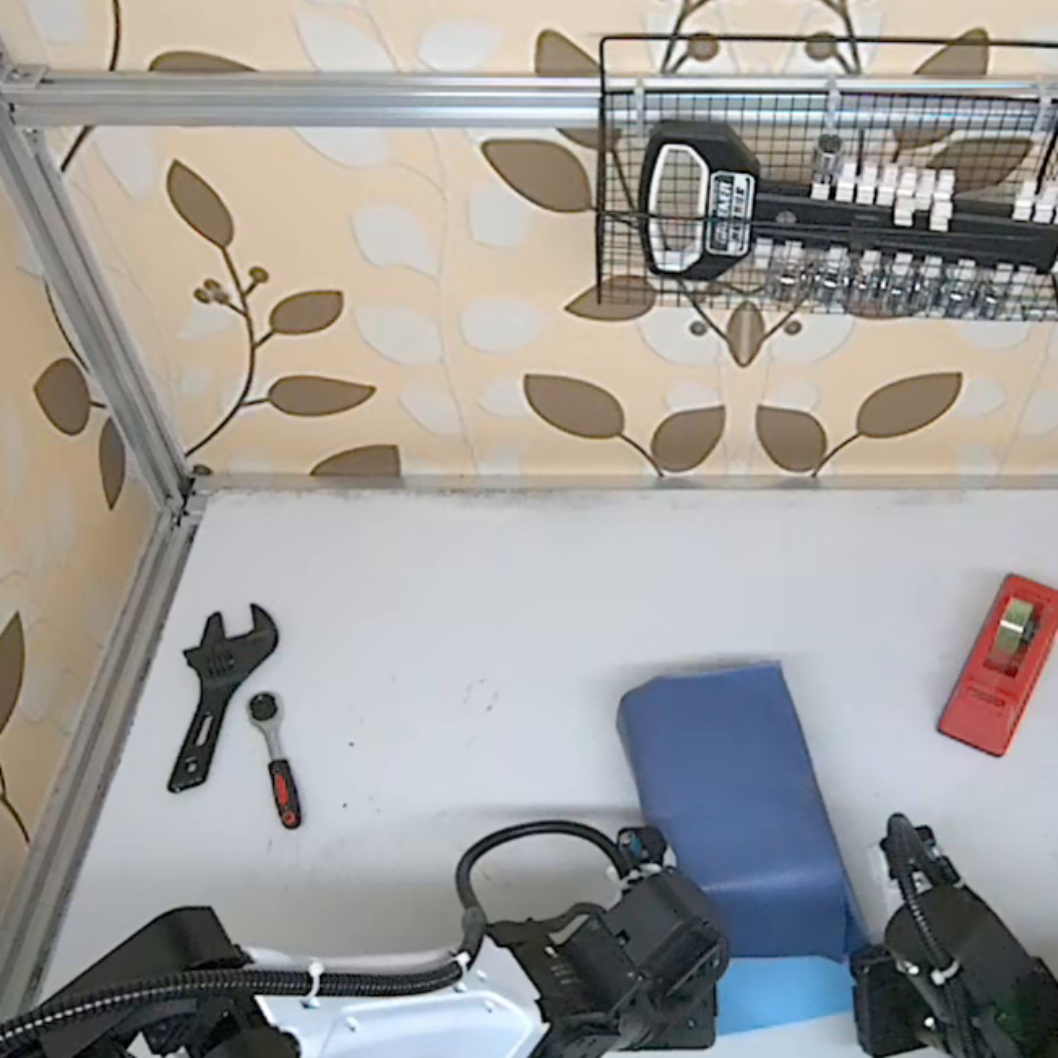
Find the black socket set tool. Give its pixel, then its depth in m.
(852, 237), 0.868 m
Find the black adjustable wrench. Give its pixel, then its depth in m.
(218, 661), 1.073 m
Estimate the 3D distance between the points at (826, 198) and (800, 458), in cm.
42.9
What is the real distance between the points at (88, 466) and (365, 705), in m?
0.374
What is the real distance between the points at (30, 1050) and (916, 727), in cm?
74.3
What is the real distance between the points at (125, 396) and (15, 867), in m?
0.452
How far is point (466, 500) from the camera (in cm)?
121.9
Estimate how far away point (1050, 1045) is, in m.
0.671
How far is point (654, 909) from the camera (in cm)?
69.3
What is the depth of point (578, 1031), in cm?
63.9
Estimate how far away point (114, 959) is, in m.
0.479
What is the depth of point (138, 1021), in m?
0.468
